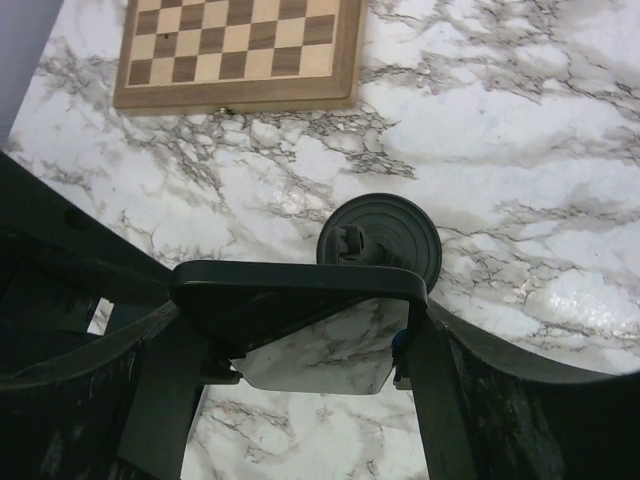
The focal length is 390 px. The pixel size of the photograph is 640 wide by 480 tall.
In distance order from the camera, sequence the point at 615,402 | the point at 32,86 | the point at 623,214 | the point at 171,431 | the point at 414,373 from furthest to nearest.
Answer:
the point at 32,86 > the point at 623,214 > the point at 414,373 > the point at 171,431 > the point at 615,402

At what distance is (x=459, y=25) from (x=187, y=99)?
28.4 centimetres

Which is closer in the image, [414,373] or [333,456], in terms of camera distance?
[414,373]

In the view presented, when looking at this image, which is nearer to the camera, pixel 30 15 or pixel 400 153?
pixel 400 153

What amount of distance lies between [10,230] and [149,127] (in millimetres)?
384

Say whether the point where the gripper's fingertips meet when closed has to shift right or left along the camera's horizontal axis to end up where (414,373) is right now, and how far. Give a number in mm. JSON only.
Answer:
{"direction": "right", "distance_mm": 36}

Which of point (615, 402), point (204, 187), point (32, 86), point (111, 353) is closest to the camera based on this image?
point (615, 402)

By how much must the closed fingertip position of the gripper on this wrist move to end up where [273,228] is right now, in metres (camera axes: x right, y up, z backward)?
(-0.044, 0.034, -0.251)

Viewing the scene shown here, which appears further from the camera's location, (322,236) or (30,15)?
(30,15)

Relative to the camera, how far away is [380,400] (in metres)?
0.35

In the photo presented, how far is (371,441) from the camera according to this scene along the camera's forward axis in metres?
0.35

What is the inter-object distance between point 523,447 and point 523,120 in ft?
1.11

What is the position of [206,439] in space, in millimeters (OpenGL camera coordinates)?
(-119, -202, -400)

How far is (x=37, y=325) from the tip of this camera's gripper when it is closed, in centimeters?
10.9

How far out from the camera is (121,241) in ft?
0.49

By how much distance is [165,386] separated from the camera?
103 mm

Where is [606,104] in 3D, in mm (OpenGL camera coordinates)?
(233, 113, -318)

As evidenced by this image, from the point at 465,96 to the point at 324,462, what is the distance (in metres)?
0.36

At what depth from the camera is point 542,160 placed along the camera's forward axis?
32.8 centimetres

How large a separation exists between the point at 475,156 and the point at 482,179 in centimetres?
2.2

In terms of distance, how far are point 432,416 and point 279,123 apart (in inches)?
14.04

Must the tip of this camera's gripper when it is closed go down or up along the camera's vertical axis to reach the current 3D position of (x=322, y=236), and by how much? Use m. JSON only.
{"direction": "up", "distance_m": 0.025}

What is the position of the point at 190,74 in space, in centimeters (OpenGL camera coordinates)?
(-14.4, 18.2, -42.4)

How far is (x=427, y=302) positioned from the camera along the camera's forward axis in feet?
0.36

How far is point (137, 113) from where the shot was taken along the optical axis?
1.516 ft

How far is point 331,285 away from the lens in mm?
99

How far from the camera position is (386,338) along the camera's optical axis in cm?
13.0
